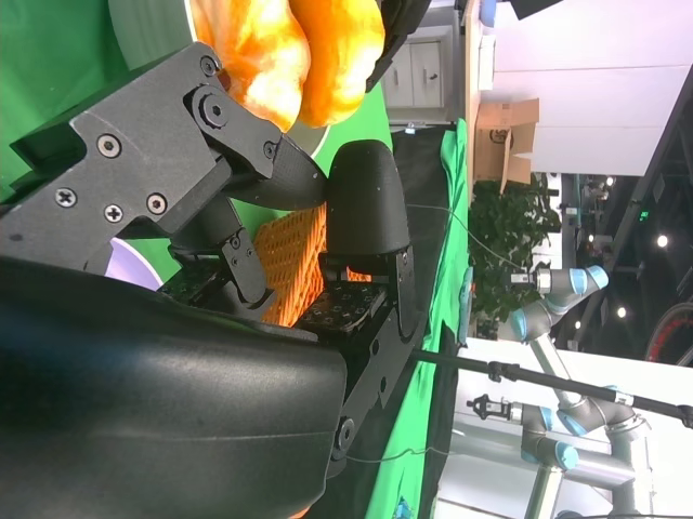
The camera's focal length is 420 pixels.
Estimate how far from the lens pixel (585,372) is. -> Approx. 184.4 centimetres
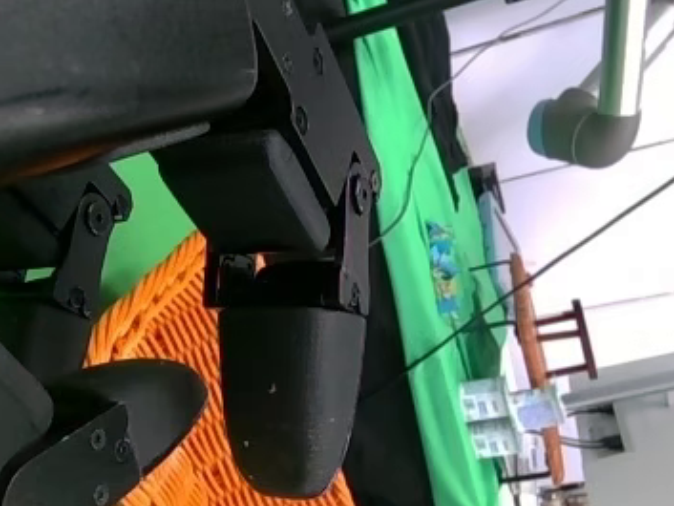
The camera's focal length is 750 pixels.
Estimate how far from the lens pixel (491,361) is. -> Approx. 118.7 centimetres
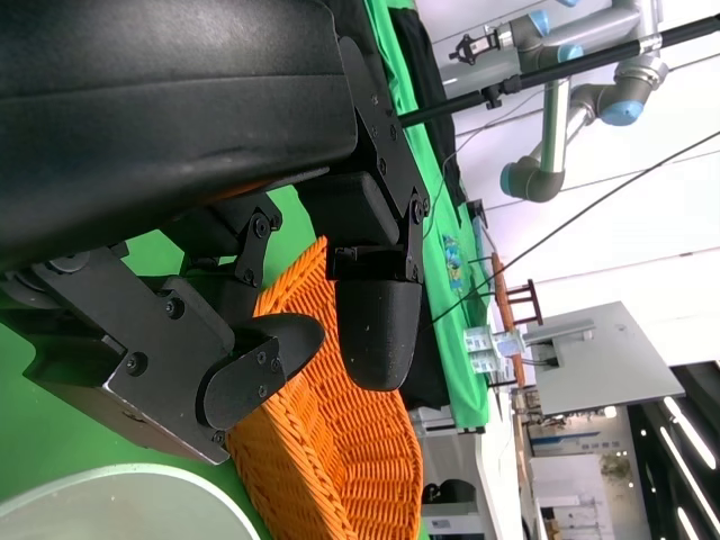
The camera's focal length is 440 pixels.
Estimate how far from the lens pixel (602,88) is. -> Approx. 147.5 centimetres
